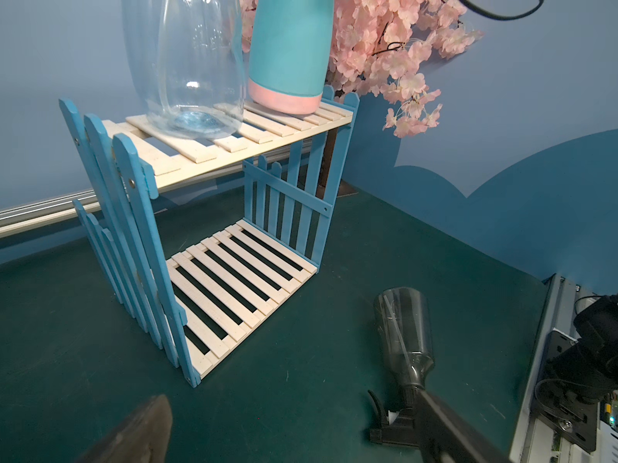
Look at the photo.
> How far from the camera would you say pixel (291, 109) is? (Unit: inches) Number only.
10.7
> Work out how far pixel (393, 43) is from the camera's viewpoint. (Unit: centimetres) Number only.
53.4
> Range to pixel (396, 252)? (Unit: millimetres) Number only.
571
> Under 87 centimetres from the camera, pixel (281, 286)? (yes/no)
yes
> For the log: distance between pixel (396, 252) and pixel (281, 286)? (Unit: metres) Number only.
0.273
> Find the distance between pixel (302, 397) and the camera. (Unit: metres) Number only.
0.321
